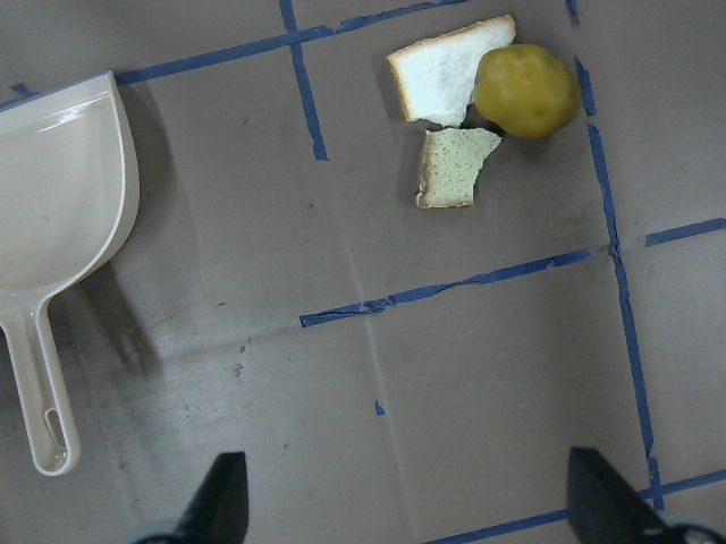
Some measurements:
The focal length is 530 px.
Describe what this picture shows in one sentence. Seen from above between two dark gripper fingers, a grey surface marked with strips of blue tape holds a white dustpan-like object with a handle on the left and two pieces of bread beside a yellow round object near the top.
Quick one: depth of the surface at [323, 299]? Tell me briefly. The surface at [323, 299] is at a depth of 18.5 inches.
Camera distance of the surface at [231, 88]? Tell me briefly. The surface at [231, 88] appears at a camera distance of 17.7 inches.
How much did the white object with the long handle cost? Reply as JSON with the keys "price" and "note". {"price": null, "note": "The photo does not show what it cost."}
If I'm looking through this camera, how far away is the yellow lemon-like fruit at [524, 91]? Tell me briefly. The depth of the yellow lemon-like fruit at [524, 91] is 15.9 inches.
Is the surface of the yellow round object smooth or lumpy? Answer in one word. Lumpy
